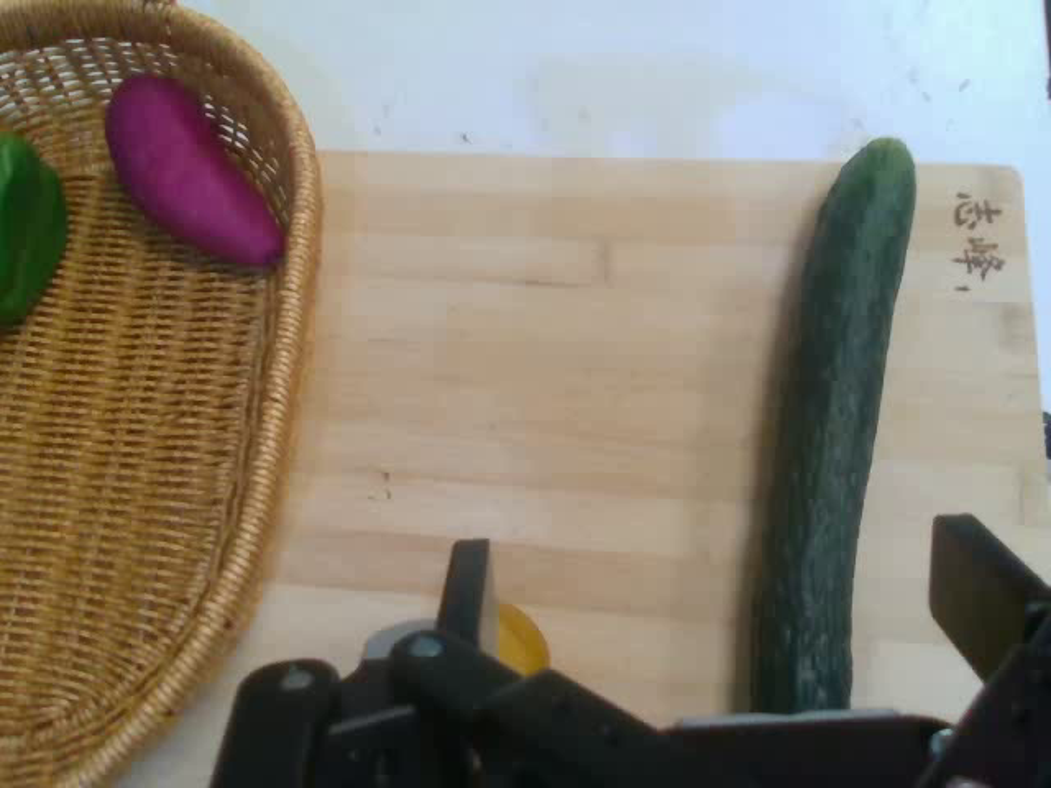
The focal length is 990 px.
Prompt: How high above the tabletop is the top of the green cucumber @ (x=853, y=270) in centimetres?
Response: 3.8 centimetres

